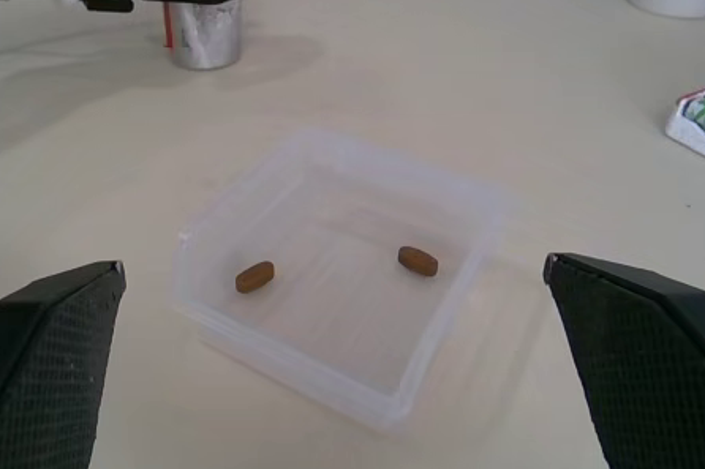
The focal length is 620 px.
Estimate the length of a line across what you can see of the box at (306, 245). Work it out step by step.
Actual size ≈ 12.3 cm
Edges: (215, 199), (452, 319)
Size in the image = √((452 − 215)² + (319 − 199)²) = 266 px
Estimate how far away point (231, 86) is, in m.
0.40
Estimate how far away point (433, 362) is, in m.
0.24
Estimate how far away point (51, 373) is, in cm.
7.2
